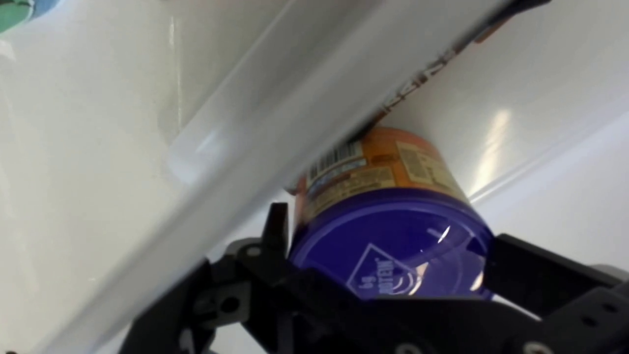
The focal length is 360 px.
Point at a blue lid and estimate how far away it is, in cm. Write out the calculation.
Pixel: (398, 241)
Opposite edges: (294, 244), (489, 241)
Size in pixels = sqrt((489 - 294)^2 + (244 - 241)^2) = 195 px
Real size: about 7.8 cm
Distance = focal length * real size / size in pixels = 360 * 7.8 / 195 = 14.4 cm
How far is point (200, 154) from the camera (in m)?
0.209
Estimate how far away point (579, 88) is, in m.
0.181
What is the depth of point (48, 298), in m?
0.282
